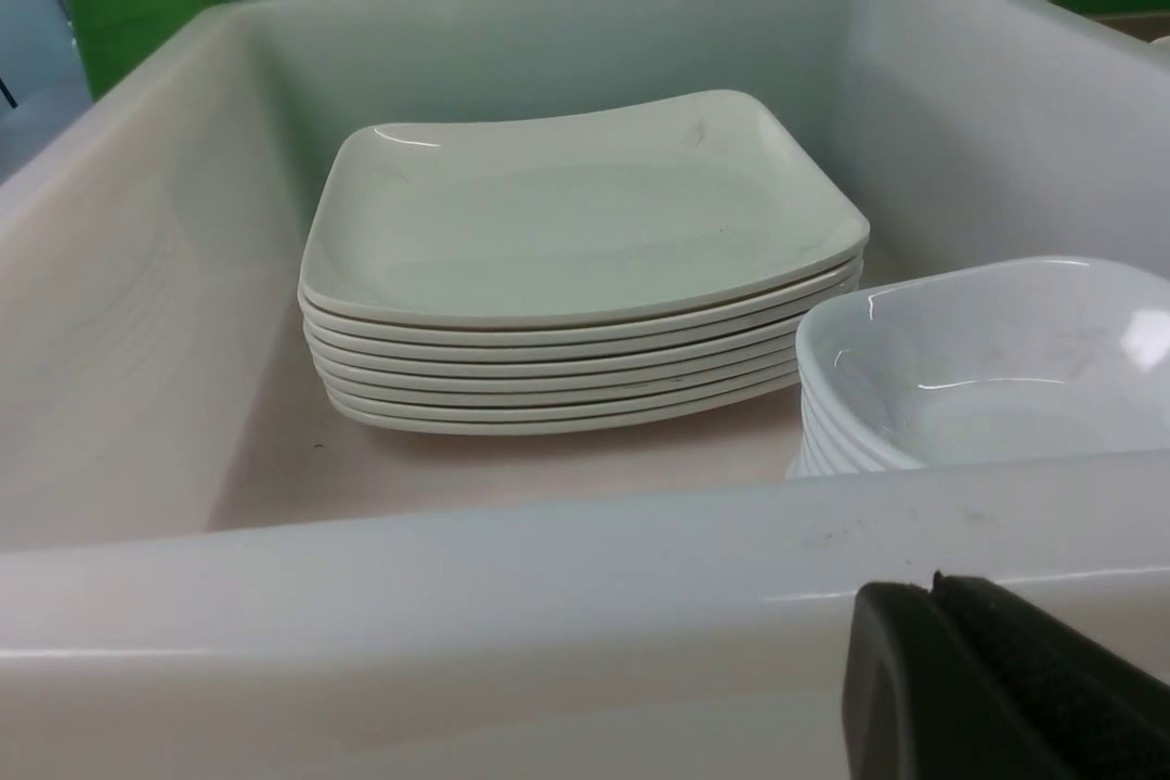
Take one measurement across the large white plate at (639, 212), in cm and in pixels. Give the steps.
Physical size: about 23.1 cm
Edge pixels: (307, 243), (838, 188)
Size in the image = sqrt((838 - 307)^2 + (243 - 188)^2) = 534 px
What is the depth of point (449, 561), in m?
0.145
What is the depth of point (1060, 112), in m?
0.373
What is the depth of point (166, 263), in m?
0.384
